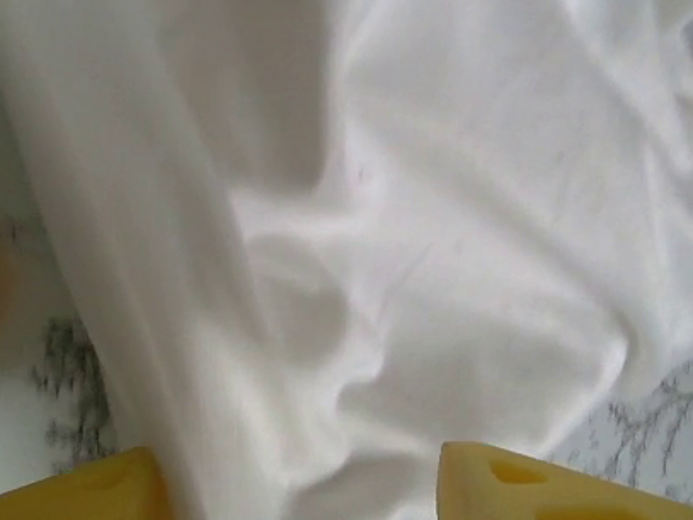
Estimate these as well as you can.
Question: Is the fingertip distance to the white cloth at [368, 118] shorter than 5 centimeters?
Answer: No

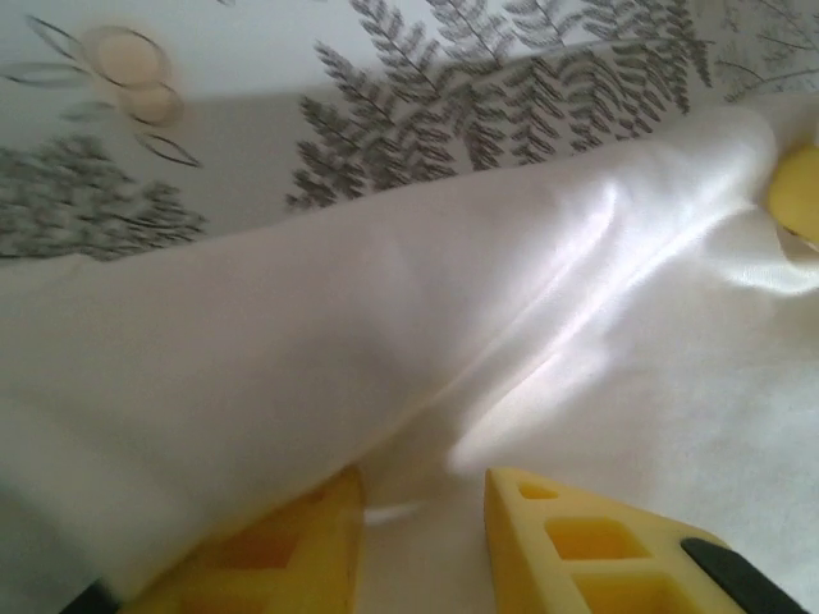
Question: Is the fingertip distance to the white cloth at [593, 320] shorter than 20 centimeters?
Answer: Yes

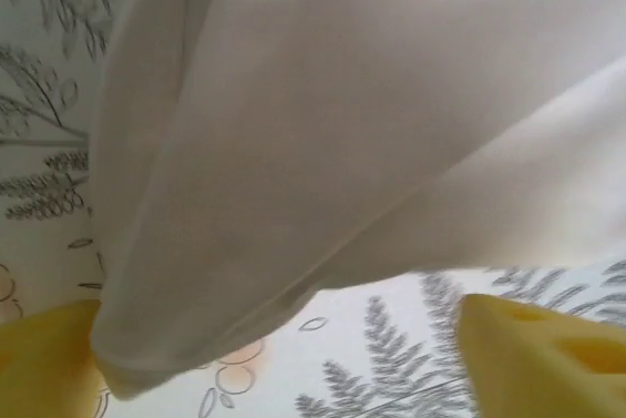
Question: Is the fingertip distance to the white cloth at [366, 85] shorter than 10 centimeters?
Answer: Yes

